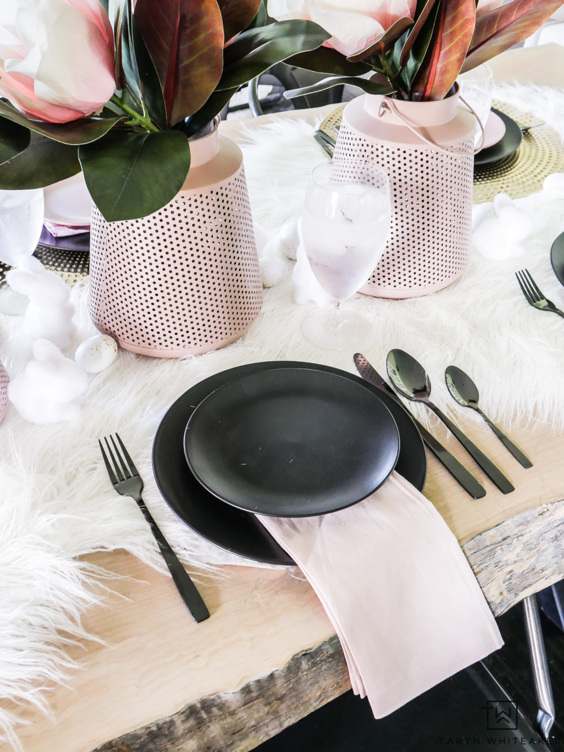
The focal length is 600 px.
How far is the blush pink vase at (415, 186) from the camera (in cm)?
63.5
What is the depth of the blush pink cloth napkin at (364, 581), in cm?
43.4
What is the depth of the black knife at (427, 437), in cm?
52.1
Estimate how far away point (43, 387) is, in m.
0.542
